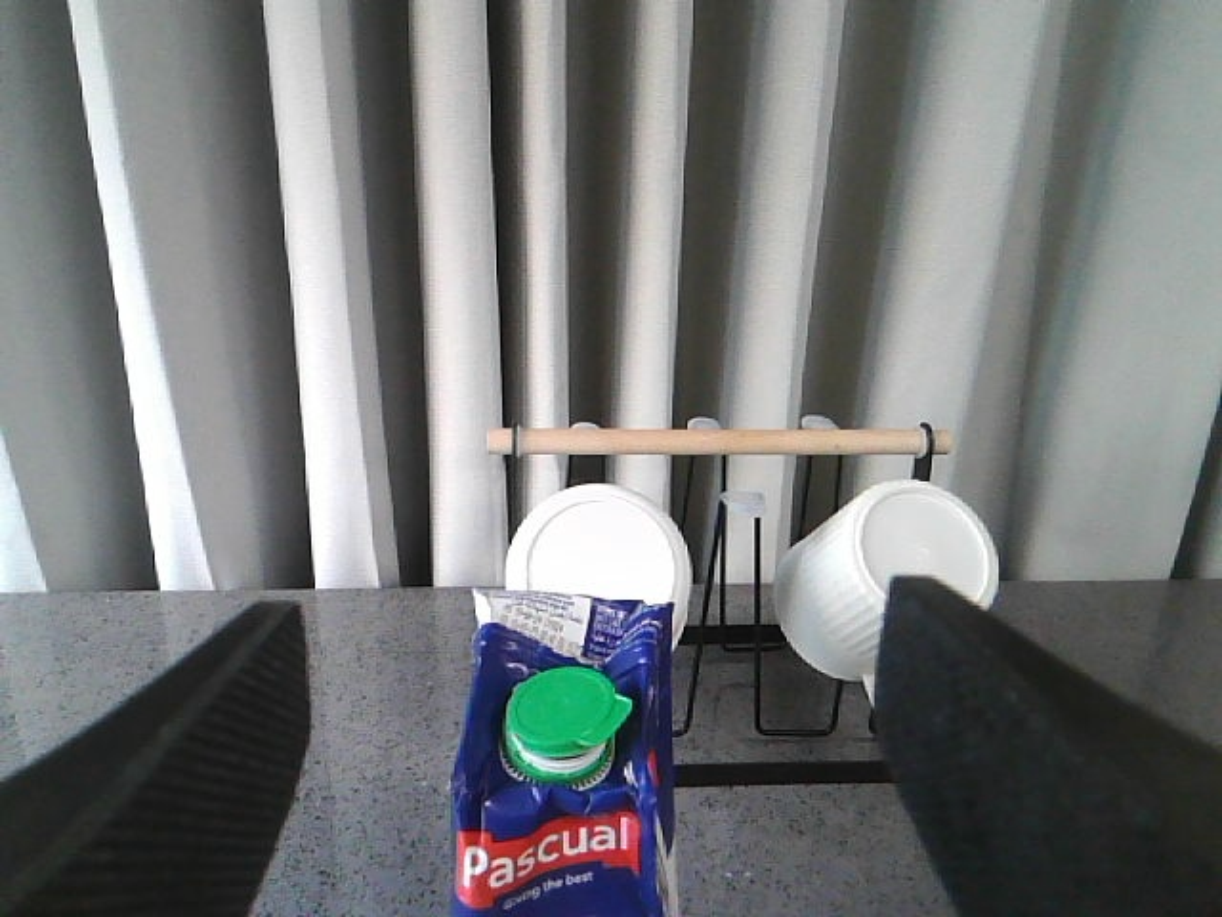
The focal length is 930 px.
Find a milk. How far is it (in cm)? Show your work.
Pixel: (568, 805)
Opposite edges: (457, 754), (671, 754)
Size in pixels = 671 - 457 = 214 px
Actual size ≈ 6.0 cm
Distance from the camera = focal length · actual size / size in pixels = 930 · 6.0 / 214 = 26.1 cm
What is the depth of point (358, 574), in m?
0.67
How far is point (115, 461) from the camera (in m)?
0.67
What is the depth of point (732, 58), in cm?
57.0
